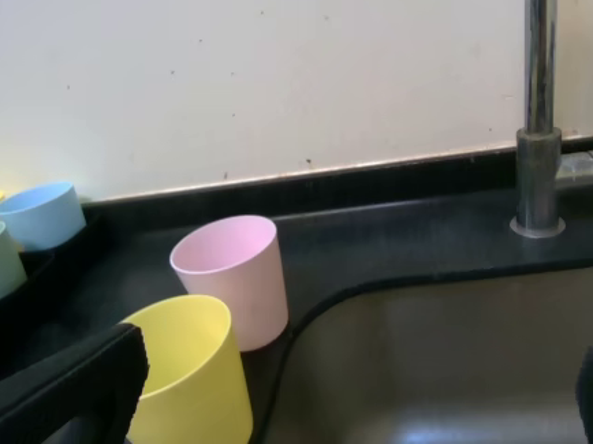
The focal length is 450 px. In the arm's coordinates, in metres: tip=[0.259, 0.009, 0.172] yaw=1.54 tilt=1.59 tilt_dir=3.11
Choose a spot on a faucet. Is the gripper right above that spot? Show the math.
Faucet: at (540, 103)
Going straight down, the gripper lands: below the picture
Offset right in the picture: about 0.132 m
Offset up in the picture: about 0.284 m
Picture right, in the arm's axes = (cos(yaw), sin(yaw)) = (cos(1.54), sin(1.54)) = (0.031, 1.000)
Picture up, in the arm's axes = (-sin(yaw), cos(yaw)) = (-1.000, 0.031)
Move = offset right * picture right + offset up * picture up = 0.132 * (0.031, 1.000) + 0.284 * (-1.000, 0.031) = (-0.280, 0.141) m
Target = tip + move = (0.259, 0.009) + (-0.280, 0.141) = (-0.021, 0.150) m
Length of the move = sqrt((-0.280)^2 + 0.141^2) = 0.313 m
Lined up (within 0.02 m)? 0.313 >= 0.02, so no
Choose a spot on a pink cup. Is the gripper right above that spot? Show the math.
Pink cup: at (232, 276)
Going straight down, the gripper lands: below the picture
Offset right in the picture: about -0.108 m
Offset up in the picture: about 0.174 m
Picture right, in the arm's axes = (cos(yaw), sin(yaw)) = (cos(1.54), sin(1.54)) = (0.031, 1.000)
Picture up, in the arm's axes = (-sin(yaw), cos(yaw)) = (-1.000, 0.031)
Move = offset right * picture right + offset up * picture up = -0.108 * (0.031, 1.000) + 0.174 * (-1.000, 0.031) = (-0.177, -0.103) m
Target = tip + move = (0.259, 0.009) + (-0.177, -0.103) = (0.082, -0.094) m
Length of the move = sqrt((-0.177)^2 + (-0.103)^2) = 0.205 m
Lined up (within 0.02 m)? 0.205 >= 0.02, so no
